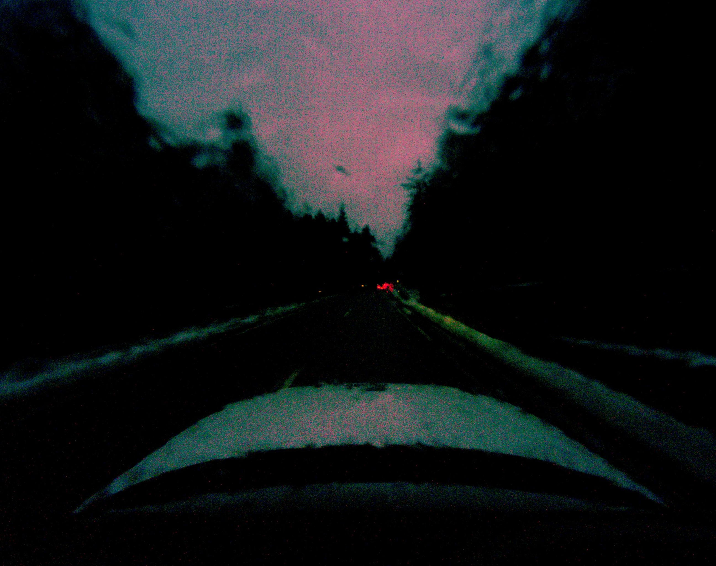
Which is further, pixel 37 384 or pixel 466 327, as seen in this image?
pixel 466 327

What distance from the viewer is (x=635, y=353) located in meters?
3.09

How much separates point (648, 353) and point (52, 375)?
32.0ft

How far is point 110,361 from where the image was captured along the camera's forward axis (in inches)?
244

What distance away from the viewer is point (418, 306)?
15.8 metres

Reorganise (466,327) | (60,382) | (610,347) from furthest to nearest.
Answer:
(466,327), (60,382), (610,347)

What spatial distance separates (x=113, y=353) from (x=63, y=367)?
4.44 feet

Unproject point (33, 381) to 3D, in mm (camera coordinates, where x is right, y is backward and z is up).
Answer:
(-6202, -5043, -1851)

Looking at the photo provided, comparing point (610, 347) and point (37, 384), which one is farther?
point (37, 384)

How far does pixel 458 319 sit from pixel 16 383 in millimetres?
10642

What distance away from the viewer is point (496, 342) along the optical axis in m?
5.95

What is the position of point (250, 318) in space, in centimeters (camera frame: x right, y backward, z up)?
(-606, -1448, -196)

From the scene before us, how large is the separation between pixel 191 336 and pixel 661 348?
1093 cm

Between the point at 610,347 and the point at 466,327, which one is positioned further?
the point at 466,327

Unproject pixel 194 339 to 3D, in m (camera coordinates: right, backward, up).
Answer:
(-5.14, -8.18, -1.76)

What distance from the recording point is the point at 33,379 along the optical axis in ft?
17.0

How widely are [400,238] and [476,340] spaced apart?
60.1 meters

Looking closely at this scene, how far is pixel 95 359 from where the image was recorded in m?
6.64

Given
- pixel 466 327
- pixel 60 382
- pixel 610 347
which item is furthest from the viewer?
pixel 466 327

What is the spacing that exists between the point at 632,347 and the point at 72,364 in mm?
10377

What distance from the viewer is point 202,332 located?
34.8 feet

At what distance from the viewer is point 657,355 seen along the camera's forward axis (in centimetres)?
283

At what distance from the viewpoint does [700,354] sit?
2612mm
